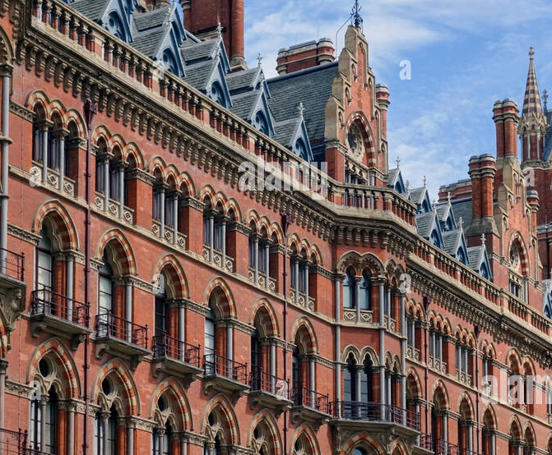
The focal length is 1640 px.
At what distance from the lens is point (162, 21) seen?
5778 cm

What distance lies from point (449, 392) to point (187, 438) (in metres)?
23.2

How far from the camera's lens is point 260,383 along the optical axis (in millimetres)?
57230

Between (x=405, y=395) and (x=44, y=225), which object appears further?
(x=405, y=395)

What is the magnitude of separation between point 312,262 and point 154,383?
13293 mm

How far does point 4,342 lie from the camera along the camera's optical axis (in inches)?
1658

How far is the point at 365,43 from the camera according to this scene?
69244 millimetres

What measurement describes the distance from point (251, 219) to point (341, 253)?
22.8 ft

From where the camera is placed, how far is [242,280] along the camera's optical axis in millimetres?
56582

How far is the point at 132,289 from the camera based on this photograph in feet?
164

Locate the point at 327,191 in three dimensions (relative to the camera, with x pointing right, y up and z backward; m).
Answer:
(1.97, 1.38, -63.36)

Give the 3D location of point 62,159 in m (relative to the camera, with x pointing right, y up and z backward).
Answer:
(-6.19, 1.97, -47.64)

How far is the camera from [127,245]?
5015 centimetres

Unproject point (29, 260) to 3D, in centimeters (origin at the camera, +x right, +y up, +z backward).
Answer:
(-677, -91, -4513)

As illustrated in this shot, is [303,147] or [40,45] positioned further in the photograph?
[303,147]

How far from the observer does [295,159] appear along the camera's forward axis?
61.9 m

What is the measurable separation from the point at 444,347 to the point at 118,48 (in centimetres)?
2764

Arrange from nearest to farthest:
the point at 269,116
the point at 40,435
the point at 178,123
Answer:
1. the point at 40,435
2. the point at 178,123
3. the point at 269,116

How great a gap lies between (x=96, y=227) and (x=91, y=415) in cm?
565

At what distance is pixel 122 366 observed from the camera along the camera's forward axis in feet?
161

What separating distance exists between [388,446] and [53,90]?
2250 centimetres

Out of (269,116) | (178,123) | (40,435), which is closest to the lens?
(40,435)

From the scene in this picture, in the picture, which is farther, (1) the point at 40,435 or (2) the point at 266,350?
(2) the point at 266,350
